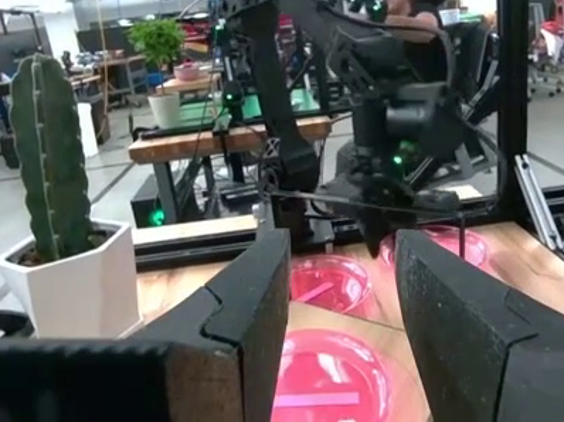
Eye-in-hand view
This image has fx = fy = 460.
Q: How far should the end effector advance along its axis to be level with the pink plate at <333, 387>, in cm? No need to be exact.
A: 21
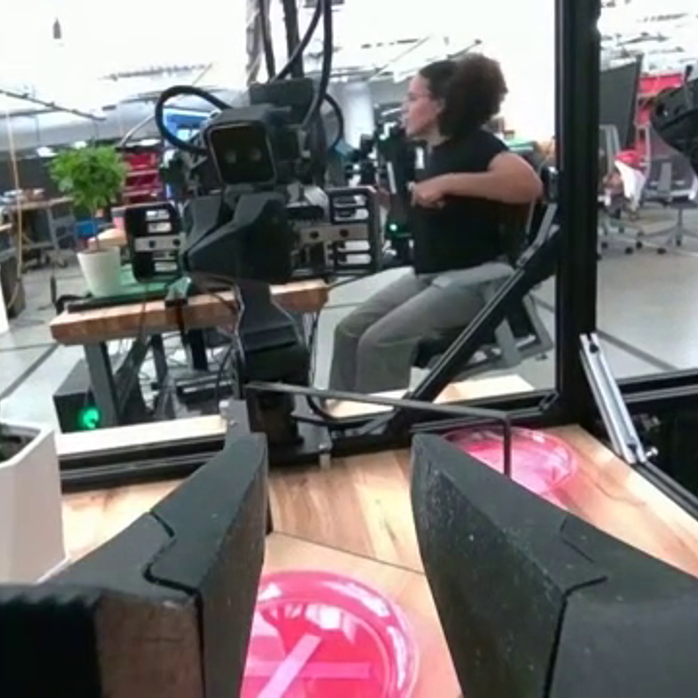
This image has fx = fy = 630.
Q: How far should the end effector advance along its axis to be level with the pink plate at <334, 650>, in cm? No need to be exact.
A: 21
